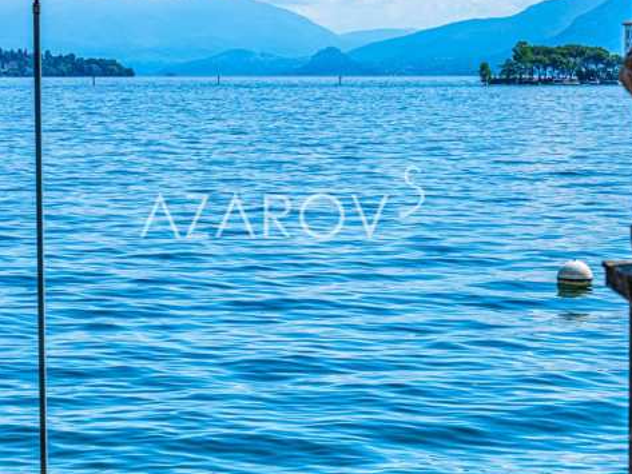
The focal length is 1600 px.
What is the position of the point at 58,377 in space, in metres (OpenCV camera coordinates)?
(-3.51, 1.91, 21.83)

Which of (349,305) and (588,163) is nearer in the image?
(349,305)

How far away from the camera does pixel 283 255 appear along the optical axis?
120ft

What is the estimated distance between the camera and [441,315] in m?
27.4

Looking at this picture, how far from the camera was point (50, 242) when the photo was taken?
126ft

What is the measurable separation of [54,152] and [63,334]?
5246 centimetres

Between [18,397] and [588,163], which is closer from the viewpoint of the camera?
[18,397]

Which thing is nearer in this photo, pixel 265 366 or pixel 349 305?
pixel 265 366

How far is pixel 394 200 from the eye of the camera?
51302 millimetres

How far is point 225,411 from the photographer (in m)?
19.7

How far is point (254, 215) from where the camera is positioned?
46626 millimetres

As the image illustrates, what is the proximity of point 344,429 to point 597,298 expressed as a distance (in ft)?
38.5

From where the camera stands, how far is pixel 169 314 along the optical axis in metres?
27.5

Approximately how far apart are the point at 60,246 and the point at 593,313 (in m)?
14.4

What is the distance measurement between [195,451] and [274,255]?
61.4 feet

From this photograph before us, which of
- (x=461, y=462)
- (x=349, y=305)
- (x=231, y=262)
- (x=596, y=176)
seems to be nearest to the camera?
(x=461, y=462)

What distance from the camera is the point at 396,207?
48.9m

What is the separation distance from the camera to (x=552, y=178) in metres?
61.1

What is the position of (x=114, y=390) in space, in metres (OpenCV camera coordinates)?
(-2.64, 2.01, 20.98)

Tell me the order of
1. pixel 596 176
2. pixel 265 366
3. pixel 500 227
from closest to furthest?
pixel 265 366
pixel 500 227
pixel 596 176

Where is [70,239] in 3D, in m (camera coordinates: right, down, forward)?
(-5.97, 0.07, 38.86)

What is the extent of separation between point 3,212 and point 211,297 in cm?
1699

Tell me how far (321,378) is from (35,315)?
7123mm
